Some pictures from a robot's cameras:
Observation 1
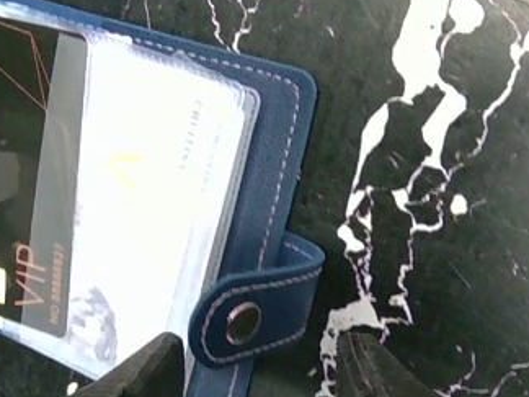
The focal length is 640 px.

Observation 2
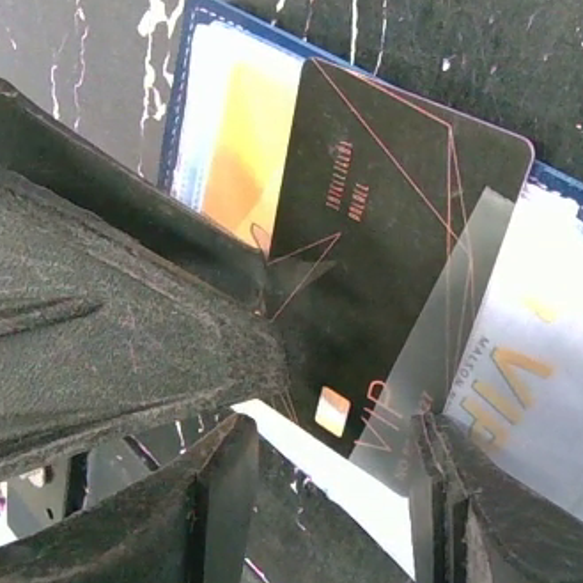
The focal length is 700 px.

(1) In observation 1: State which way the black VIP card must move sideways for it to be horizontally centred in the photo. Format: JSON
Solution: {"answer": "right"}
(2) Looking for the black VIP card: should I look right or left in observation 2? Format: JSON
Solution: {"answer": "right"}
